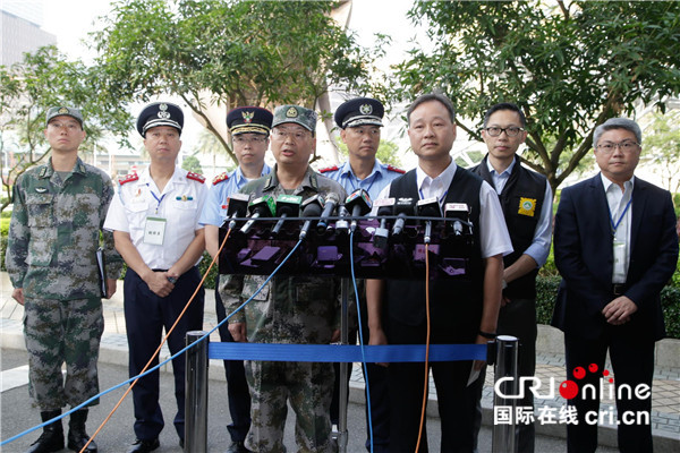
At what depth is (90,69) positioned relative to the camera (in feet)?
25.5

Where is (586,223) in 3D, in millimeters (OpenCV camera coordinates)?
(1362, -16, 3221)

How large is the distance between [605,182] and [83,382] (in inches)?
134

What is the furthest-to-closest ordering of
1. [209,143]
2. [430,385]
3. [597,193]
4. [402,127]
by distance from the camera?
1. [209,143]
2. [402,127]
3. [430,385]
4. [597,193]

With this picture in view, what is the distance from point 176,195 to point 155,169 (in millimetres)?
215

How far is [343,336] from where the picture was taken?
2.73 metres

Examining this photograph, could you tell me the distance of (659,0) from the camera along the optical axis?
15.9 feet

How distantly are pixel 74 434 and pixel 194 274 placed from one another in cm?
124

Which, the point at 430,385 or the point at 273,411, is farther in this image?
the point at 430,385

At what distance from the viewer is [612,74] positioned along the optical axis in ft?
16.0

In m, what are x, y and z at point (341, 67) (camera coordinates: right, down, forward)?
(0.02, -2.16, 7.92)

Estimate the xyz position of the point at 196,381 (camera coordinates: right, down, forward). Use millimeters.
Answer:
(-537, 580, 2184)

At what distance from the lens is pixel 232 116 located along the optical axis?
4035mm

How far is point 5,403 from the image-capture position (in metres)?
4.49

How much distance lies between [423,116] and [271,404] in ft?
4.73

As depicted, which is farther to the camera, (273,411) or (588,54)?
(588,54)

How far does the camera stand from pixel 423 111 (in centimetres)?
246

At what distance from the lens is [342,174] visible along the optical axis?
3.94 metres

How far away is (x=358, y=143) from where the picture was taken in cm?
383

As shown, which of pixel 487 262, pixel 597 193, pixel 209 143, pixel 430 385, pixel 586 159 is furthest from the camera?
pixel 209 143

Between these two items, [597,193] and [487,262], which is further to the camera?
[597,193]

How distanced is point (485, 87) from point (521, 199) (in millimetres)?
3047

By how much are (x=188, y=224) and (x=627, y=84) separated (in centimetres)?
355
